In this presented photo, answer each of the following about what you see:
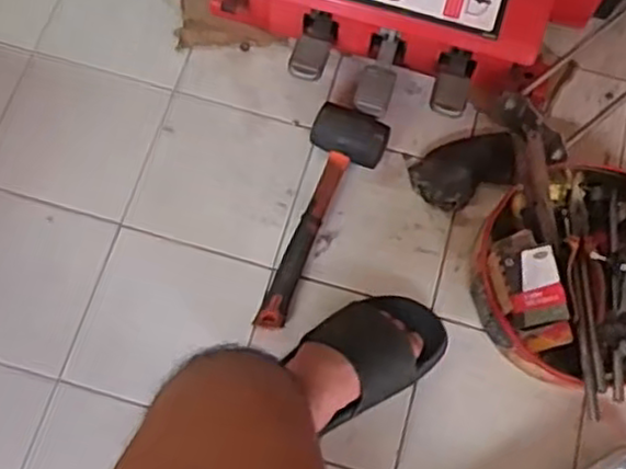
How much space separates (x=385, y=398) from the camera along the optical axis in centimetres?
86.3

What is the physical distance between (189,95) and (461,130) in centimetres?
36.0

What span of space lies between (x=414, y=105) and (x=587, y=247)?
29.0 cm

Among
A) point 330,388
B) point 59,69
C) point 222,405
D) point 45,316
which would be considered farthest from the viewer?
point 59,69

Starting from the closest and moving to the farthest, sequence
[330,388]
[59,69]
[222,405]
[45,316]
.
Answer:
[222,405], [330,388], [45,316], [59,69]

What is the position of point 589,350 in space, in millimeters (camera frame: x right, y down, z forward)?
(307, 128, 850)

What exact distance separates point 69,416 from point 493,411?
482mm

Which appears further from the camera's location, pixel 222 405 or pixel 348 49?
pixel 348 49

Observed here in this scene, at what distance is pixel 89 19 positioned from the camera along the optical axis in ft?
3.335

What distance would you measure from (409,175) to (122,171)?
0.362 m

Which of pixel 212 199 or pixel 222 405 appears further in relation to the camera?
pixel 212 199

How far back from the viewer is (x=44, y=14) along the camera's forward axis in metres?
1.015

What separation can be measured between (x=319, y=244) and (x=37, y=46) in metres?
0.460

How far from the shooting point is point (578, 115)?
103.4cm

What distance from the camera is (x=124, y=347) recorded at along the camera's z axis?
2.940 feet

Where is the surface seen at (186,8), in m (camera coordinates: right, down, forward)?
(-0.171, -0.307, 1.026)

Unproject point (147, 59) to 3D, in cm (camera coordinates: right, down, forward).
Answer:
(-21.7, -23.0, 99.6)

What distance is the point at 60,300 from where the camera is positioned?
90.8 cm

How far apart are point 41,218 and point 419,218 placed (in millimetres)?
465

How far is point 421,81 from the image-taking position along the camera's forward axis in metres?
1.023

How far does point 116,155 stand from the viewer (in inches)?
37.80

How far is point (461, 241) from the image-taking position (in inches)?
37.38
